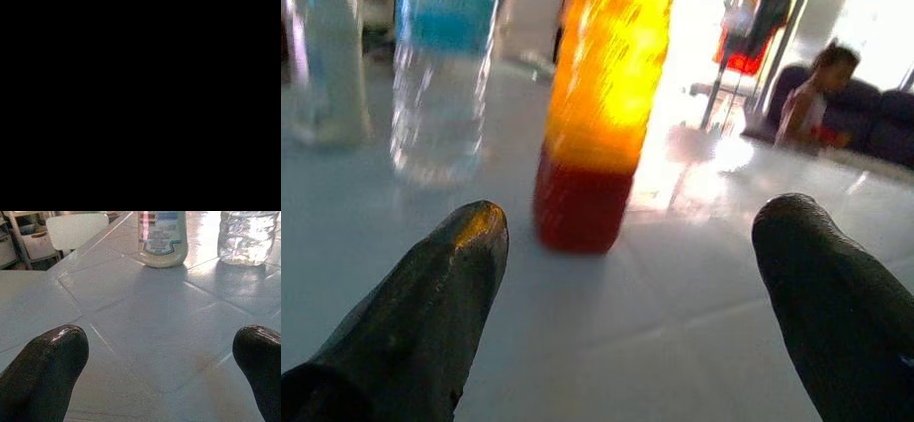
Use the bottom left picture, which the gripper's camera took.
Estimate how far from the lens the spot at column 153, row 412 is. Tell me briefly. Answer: The spot at column 153, row 412 has a depth from the camera of 12.4 cm.
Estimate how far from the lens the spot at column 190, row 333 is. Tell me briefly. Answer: In camera coordinates, the spot at column 190, row 333 has a depth of 18.0 cm.
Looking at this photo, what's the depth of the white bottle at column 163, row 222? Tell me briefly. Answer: The distance between the lens and the white bottle at column 163, row 222 is 27.1 cm.
